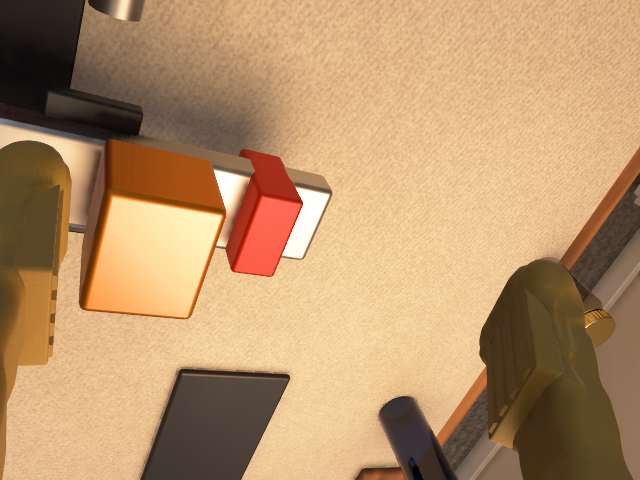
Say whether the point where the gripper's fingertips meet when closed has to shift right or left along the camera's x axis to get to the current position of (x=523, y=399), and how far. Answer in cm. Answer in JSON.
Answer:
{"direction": "right", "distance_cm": 4.5}

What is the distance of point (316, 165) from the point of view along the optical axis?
63.0 centimetres

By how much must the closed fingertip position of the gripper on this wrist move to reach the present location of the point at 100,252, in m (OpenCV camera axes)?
(-0.137, 0.005, 0.235)

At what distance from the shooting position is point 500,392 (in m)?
0.117

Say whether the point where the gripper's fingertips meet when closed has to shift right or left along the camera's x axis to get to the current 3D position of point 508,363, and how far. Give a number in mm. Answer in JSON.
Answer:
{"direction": "right", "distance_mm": 45}

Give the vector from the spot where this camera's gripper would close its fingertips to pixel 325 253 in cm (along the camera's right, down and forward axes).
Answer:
(1.3, 1.3, 57.1)

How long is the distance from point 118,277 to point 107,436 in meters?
0.489

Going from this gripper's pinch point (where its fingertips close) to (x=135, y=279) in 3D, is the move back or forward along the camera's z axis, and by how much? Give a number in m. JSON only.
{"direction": "forward", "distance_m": 0.255}

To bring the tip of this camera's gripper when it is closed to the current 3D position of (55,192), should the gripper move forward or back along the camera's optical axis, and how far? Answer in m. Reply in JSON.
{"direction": "back", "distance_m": 0.026}

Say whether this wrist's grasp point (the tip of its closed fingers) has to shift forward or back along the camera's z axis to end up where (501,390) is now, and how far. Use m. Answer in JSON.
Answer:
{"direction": "back", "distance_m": 0.019}

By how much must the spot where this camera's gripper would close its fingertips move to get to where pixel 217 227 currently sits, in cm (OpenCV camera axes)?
(-6.4, -1.2, 25.0)

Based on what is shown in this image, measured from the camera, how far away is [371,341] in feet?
2.715

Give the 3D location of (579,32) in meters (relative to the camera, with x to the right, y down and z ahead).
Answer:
(0.287, -0.229, 0.631)

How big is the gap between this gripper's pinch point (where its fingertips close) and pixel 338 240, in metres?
0.566

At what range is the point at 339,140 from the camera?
62.1cm

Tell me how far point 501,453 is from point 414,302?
204.3 cm

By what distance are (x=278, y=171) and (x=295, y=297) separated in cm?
27.3

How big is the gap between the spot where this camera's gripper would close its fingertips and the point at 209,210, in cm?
25.3

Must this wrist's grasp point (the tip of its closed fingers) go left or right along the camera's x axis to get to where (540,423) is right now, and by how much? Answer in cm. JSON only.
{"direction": "right", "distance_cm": 4.6}

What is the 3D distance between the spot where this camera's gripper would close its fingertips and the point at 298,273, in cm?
57.9
